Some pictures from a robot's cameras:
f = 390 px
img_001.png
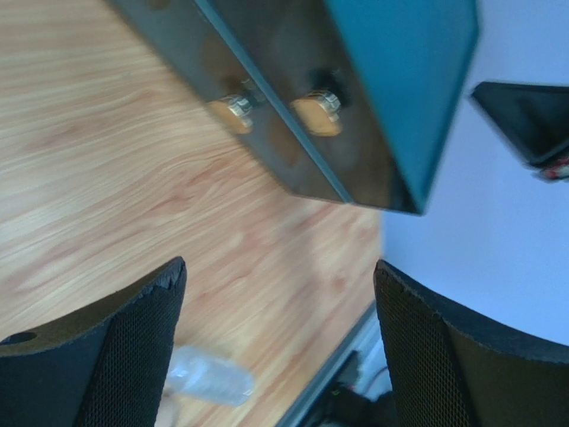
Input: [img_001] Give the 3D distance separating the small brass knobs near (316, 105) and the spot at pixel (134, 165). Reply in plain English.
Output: They're about 147 millimetres apart.
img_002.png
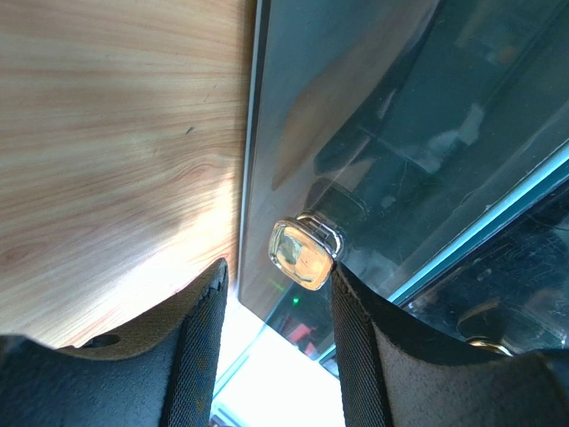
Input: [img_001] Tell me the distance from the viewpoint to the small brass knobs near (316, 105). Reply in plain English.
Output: I'd say 249 millimetres.
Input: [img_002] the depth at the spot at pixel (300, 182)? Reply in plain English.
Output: Its depth is about 142 millimetres.
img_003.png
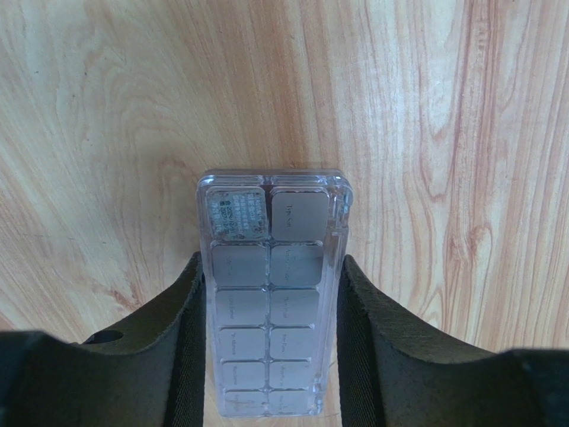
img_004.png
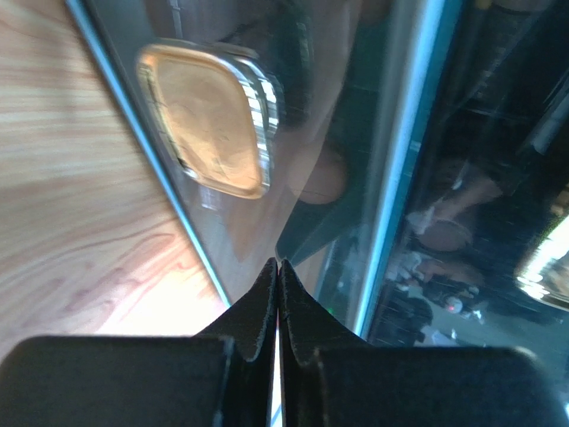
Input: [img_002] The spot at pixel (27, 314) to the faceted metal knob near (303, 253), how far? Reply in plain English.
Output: Best guess: 89 millimetres.
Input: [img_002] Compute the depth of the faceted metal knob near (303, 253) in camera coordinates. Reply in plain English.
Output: The faceted metal knob near (303, 253) sits about 146 millimetres away.
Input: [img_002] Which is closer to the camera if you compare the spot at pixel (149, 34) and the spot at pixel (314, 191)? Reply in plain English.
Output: Closer: the spot at pixel (149, 34)
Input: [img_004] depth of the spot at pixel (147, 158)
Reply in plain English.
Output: Close to 134 millimetres.
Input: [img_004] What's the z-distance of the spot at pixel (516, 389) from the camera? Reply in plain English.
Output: About 31 millimetres.
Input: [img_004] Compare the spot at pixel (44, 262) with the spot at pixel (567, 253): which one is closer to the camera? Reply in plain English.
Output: The spot at pixel (567, 253) is closer.
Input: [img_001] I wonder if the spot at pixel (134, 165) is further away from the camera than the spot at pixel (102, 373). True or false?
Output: True
